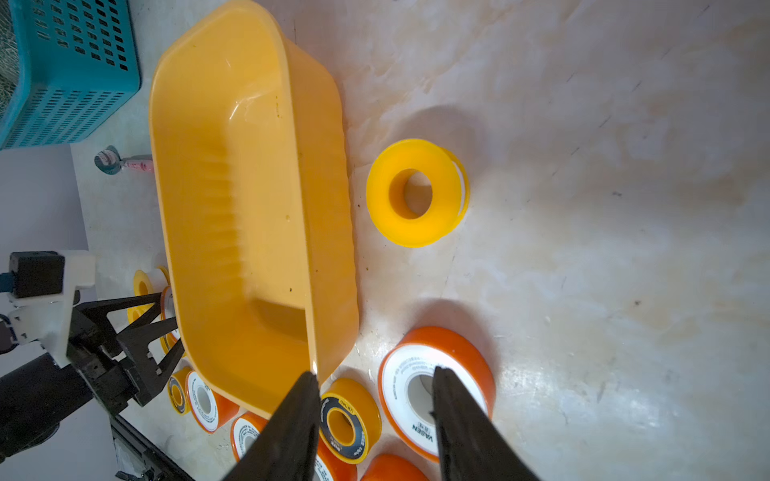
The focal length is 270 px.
Is the orange-rimmed spool at (429,348) positioned to the left or right of the gripper in this frame?
Right for the orange-rimmed spool at (429,348).

How far in the gripper's pointing direction does the shallow yellow-orange plastic storage box at (247,137) lie beyond the fingertips? In m, please.
0.206 m forward.

Give the two-axis move, ignoring depth, that centers the gripper on the plain yellow spool at (413,156). In m, please.
Slide 0.019 m to the right and 0.056 m up.

Measure the sideways offset of the shallow yellow-orange plastic storage box at (247,137) from the jaws. In m, please.
Should be 0.127 m to the left.

0.048 m forward along the gripper axis — would that still leave it short of the plain yellow spool at (413,156)?
Yes.

